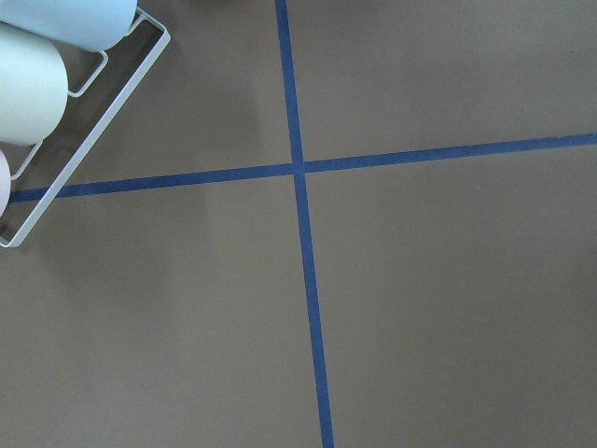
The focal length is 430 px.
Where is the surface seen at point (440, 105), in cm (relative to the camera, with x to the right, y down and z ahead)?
(12.7, -10.9, 38.8)

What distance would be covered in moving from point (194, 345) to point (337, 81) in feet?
0.859

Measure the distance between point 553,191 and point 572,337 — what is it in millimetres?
131

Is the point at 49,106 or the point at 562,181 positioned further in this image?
the point at 562,181

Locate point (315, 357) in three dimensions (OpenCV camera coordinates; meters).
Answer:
(0.015, 0.113, 0.376)

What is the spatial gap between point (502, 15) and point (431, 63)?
81 millimetres

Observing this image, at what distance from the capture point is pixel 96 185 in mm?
372

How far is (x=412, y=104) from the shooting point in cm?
38.7

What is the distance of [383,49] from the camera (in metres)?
0.388

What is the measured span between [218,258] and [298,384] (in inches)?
5.08

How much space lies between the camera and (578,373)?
38.6cm

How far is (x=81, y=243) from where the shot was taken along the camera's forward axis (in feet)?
1.215

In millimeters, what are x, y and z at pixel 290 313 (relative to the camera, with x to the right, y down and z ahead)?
(-7, 75, 377)

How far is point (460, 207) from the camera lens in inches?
15.20

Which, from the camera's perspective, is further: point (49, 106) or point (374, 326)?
point (374, 326)

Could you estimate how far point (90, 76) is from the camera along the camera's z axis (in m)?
0.368

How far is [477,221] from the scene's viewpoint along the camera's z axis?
386 mm

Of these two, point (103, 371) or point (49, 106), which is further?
point (103, 371)

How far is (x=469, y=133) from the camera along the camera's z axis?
38.8 centimetres

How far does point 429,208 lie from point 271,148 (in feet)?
0.489
